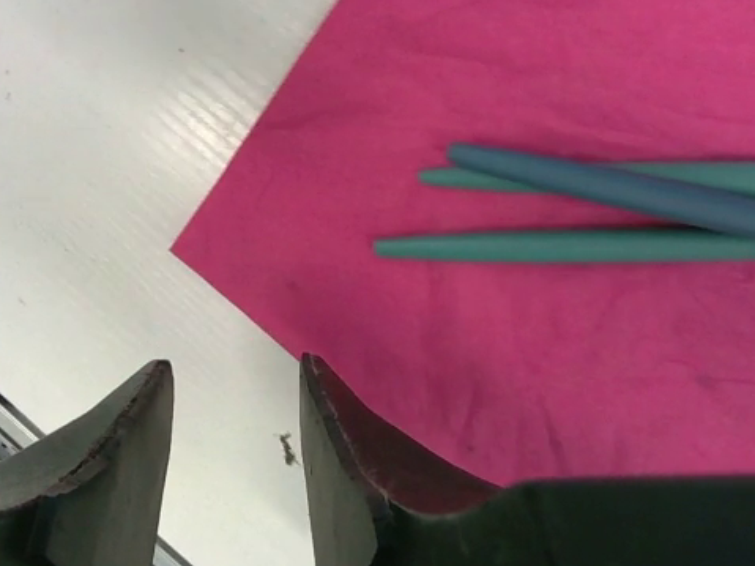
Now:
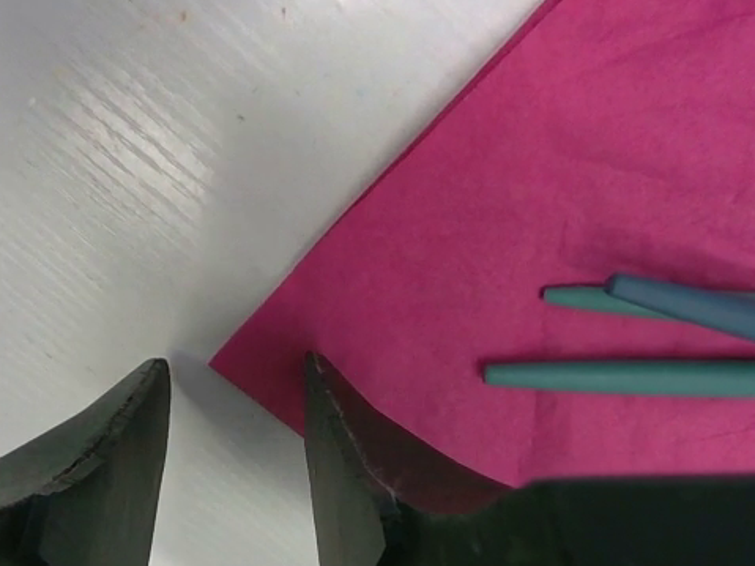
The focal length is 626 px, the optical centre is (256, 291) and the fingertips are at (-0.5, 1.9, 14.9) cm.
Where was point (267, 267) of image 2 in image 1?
[208, 168]
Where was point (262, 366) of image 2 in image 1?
[209, 250]
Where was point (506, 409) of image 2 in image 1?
[404, 282]
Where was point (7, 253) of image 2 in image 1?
[36, 170]
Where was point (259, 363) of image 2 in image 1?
[207, 248]
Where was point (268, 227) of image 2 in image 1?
[206, 135]
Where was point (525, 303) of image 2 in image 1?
[406, 183]
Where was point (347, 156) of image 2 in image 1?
[257, 72]
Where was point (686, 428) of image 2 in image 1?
[557, 294]
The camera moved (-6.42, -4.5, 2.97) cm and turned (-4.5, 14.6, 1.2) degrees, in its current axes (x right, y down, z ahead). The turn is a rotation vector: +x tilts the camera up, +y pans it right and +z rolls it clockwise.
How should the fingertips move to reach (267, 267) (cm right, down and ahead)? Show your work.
In image 1: (208, 168)
Lens distortion: small
With the camera's turn undone = (208, 168) rotated by (4.5, -14.6, -1.2) degrees = (35, 110)
Disparity in x = 35 - 267 = -232 px
Pixels from centre = 35 - 256 = -221 px
Depth = (focal length × move right - pixels from centre × move ahead) / disparity = (626 × (-6.42) - (-221) × 2.97) / (-232) = (-4018.92 - (-656.37)) / (-232) = -3362.55 / (-232) = 14.5 cm
Right of the camera = (x - centre x) × depth / focal length = (267 - 256) × 14.5 / 626 = 0.3 cm
Down from the camera = (y - centre y) × depth / focal length = (267 - 291) × 14.5 / 626 = -0.6 cm
Offset = (right, down, depth) - fingertips = (0.3, -0.6, 14.5) - (-0.5, 1.9, 14.9) = (0.8, -2.5, -0.4) cm
Would closing now pinch that exact spot? no
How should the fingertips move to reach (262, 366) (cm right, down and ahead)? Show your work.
In image 1: (209, 250)
Lens distortion: small
With the camera's turn undone = (209, 250) rotated by (4.5, -14.6, -1.2) degrees = (39, 199)
Disparity in x = 39 - 262 = -223 px
Pixels from centre = 39 - 256 = -217 px
Depth = (focal length × move right - pixels from centre × move ahead) / disparity = (626 × (-6.42) - (-217) × 2.97) / (-223) = (-4018.92 - (-644.49)) / (-223) = -3374.43 / (-223) = 15.1 cm
Right of the camera = (x - centre x) × depth / focal length = (262 - 256) × 15.1 / 626 = 0.1 cm
Down from the camera = (y - centre y) × depth / focal length = (366 - 291) × 15.1 / 626 = 1.8 cm
Offset = (right, down, depth) - fingertips = (0.1, 1.8, 15.1) - (-0.5, 1.9, 14.9) = (0.6, -0.1, 0.2) cm
Would closing now pinch that exact spot? yes
